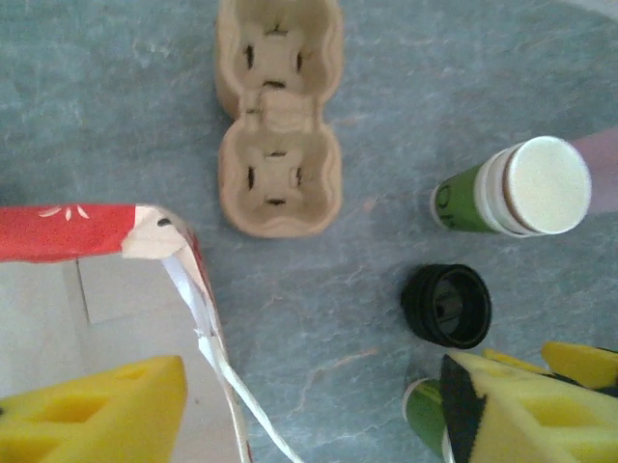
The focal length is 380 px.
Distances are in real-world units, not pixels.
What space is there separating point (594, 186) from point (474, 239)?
15.6cm

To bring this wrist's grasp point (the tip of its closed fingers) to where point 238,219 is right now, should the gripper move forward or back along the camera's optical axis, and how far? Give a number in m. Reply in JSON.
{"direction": "forward", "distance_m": 0.222}

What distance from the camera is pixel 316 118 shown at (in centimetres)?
33.1

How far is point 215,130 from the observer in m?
0.40

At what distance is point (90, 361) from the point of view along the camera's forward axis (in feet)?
1.18

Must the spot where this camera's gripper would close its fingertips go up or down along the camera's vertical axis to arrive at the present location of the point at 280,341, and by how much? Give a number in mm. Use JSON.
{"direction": "down", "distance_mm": 83}

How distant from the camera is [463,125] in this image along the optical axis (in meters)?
0.48

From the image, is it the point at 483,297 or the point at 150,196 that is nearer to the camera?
the point at 150,196

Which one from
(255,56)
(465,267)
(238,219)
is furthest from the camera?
(465,267)

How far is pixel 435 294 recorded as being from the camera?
0.39 metres

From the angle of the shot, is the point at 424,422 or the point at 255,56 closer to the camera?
the point at 255,56

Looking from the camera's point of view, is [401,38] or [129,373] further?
[401,38]

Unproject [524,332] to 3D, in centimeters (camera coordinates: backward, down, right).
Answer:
(-49.0, 13.0, 28.7)

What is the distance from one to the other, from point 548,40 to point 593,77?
9.0cm

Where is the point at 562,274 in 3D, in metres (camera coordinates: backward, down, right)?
(-0.512, 0.057, 0.351)

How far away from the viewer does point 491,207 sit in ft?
1.16

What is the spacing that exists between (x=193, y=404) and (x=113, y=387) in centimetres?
34.8

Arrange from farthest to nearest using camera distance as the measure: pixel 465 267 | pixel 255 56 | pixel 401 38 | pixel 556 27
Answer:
pixel 556 27
pixel 401 38
pixel 465 267
pixel 255 56

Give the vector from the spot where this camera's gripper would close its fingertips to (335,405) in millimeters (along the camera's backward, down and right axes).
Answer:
(-326, 157, 33)

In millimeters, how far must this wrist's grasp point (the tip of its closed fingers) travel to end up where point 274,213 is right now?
257

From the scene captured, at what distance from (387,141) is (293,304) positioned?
0.730 ft

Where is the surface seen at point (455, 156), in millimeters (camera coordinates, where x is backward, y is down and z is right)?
(-479, -96, 191)

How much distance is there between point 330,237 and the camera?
16.91 inches

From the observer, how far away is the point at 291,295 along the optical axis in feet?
1.36

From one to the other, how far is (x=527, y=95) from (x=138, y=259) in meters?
0.54

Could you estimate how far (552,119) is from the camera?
52.4 centimetres

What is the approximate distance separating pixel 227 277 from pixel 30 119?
242 mm
